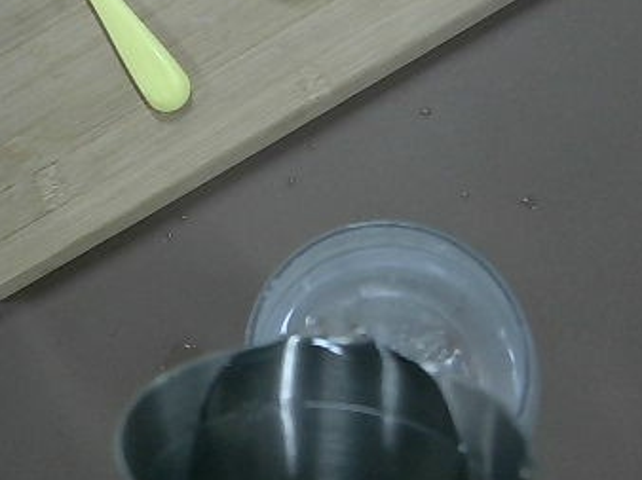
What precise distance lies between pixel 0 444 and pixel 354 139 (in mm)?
216

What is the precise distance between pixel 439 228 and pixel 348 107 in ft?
0.24

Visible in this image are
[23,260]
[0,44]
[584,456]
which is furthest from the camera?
[0,44]

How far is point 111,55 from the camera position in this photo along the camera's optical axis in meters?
0.42

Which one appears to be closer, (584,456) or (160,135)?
(584,456)

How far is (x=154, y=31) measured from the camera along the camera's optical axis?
0.42 m

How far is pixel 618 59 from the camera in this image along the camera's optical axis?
0.41 metres

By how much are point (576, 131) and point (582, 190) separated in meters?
0.03

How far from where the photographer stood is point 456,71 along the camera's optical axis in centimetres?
42.2

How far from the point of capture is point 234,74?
414 millimetres

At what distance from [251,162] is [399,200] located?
7.2 centimetres

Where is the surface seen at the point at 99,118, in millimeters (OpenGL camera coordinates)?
(-106, 58, -415)

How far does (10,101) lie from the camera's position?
422 mm

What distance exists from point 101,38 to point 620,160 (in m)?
0.25

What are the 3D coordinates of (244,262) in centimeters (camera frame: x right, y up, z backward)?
(-3.6, -1.1, -40.9)

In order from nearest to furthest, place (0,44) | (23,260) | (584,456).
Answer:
(584,456)
(23,260)
(0,44)

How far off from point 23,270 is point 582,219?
0.827 feet

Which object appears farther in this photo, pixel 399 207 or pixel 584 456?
pixel 399 207

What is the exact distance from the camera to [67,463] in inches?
15.50

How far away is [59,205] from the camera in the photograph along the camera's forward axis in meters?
0.41

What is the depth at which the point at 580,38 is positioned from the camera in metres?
0.42

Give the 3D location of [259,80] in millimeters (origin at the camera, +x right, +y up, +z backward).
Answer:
(-29, 75, -413)

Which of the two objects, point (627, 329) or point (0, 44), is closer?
point (627, 329)
